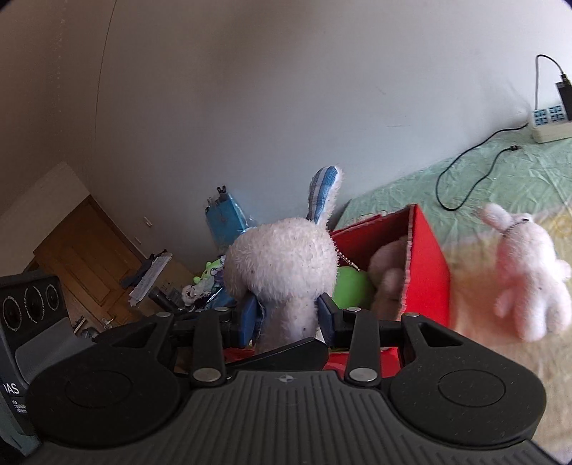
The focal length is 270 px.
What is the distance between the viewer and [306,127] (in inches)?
27.35

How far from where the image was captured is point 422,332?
79 mm

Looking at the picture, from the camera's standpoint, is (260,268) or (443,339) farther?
(260,268)

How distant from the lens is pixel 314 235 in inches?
5.83

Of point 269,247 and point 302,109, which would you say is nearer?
point 269,247

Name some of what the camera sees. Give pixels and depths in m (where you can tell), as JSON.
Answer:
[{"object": "small pink-white plush", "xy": [526, 272]}, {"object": "green toy", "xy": [352, 286], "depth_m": 0.293}, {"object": "white plush rabbit", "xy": [282, 261], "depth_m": 0.134}, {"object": "green sheet", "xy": [501, 179], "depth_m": 0.356}, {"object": "beige plush", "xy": [388, 272], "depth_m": 0.240}, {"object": "red box", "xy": [427, 258], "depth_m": 0.256}]

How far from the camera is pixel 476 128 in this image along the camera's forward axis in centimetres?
46.1

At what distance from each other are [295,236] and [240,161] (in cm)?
81.7

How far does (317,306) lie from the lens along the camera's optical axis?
0.13 metres

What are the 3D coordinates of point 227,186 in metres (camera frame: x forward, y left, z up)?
(1.023, 0.235, 0.180)

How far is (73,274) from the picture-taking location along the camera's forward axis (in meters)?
1.91

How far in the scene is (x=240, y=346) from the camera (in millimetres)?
96

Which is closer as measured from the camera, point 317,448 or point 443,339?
point 317,448

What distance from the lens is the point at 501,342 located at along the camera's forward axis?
193mm

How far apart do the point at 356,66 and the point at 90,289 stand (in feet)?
8.73

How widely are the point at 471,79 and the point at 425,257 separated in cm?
45.4

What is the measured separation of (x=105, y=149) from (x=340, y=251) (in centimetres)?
167.1

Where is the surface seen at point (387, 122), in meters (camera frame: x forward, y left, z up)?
(0.575, -0.241, 0.265)
